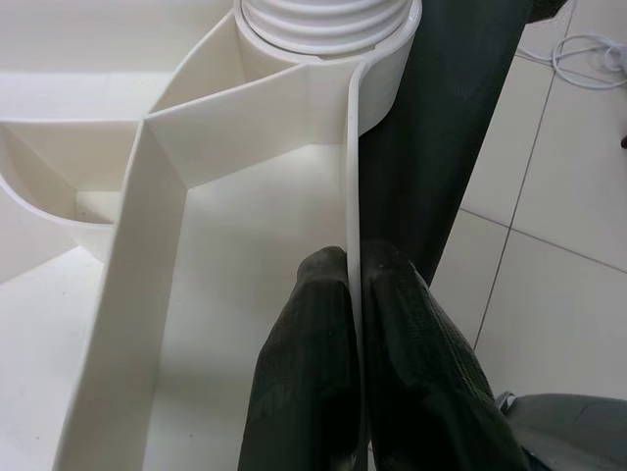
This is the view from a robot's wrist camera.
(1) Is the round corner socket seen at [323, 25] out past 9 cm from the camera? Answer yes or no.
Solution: yes
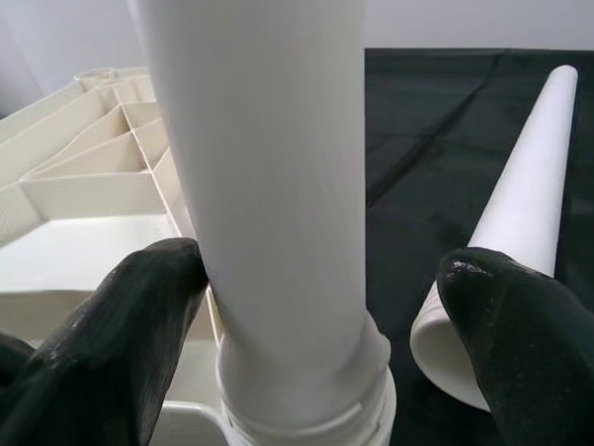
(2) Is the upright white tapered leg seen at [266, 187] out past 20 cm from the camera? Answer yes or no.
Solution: no
